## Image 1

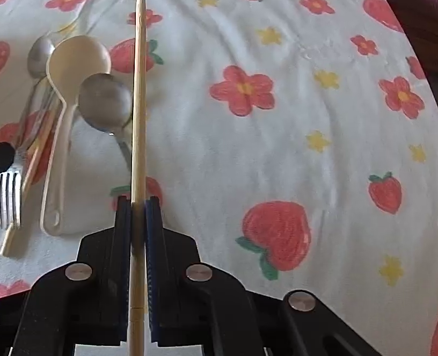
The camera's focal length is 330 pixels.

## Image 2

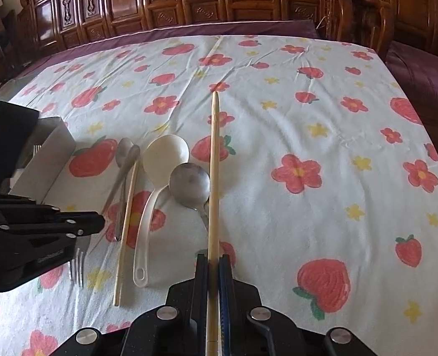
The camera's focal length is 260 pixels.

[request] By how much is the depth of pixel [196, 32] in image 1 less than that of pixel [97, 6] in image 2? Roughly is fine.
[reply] 862 millimetres
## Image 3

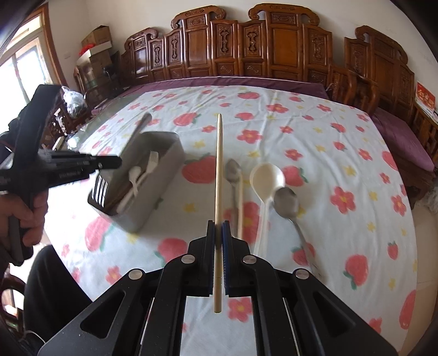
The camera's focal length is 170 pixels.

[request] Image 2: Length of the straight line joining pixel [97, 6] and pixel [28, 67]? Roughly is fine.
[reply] 676 millimetres
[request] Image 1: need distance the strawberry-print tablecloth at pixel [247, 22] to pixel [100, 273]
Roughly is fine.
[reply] 310 millimetres
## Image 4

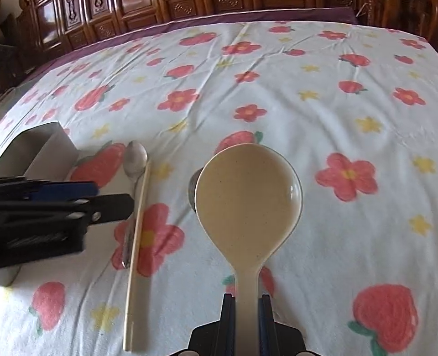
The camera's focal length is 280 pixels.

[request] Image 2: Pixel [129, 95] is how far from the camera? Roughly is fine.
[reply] 438 millimetres
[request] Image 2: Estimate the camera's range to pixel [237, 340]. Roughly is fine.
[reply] 67 millimetres
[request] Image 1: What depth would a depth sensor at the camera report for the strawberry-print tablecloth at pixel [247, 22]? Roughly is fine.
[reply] 321 millimetres
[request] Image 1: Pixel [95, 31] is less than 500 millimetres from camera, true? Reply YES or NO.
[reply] YES
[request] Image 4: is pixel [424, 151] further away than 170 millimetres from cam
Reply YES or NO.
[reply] YES
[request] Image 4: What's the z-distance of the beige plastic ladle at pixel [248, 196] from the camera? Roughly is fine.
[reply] 141 millimetres
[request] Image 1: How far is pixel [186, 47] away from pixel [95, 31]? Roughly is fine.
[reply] 99 millimetres
